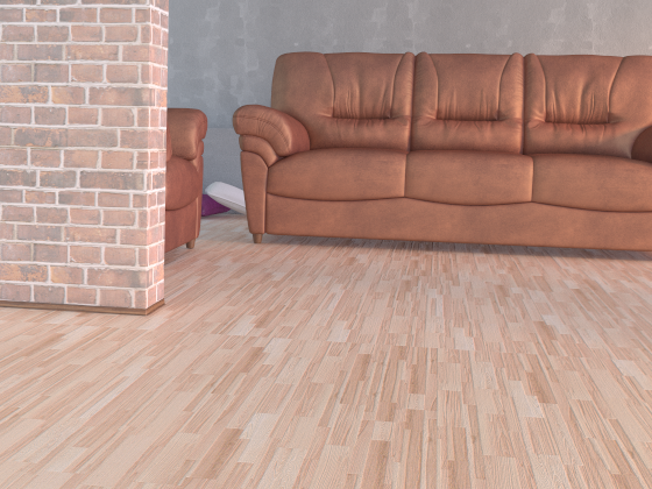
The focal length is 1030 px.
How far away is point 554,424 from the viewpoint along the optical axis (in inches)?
80.1

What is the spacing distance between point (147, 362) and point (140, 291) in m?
0.60

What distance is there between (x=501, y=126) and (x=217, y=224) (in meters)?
1.64

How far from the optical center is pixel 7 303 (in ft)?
9.85

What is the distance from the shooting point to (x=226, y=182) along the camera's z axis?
21.1 feet

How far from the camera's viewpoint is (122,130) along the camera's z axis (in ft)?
9.56

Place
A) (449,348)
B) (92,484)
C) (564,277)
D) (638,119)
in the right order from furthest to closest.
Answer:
(638,119)
(564,277)
(449,348)
(92,484)

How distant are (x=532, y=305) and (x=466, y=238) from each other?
1.36 m

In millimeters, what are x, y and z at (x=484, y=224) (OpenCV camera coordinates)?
(711, -92, 4735)

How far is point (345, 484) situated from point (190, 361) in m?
0.86

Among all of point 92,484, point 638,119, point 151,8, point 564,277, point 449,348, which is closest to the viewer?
point 92,484

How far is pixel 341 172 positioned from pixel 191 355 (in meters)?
2.39

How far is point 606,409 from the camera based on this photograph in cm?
216

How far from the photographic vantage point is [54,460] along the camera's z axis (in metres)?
1.67

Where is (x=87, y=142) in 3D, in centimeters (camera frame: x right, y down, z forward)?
(-69, -29, 293)

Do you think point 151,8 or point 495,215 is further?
point 495,215

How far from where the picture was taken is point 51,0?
2.90 m

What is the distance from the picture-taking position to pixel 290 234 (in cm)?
484

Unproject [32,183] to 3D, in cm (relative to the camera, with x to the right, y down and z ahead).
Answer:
(-86, -18, 296)

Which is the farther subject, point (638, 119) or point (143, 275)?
point (638, 119)

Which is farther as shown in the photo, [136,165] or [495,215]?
[495,215]

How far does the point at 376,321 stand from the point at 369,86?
2629mm

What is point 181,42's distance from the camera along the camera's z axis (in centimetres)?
654
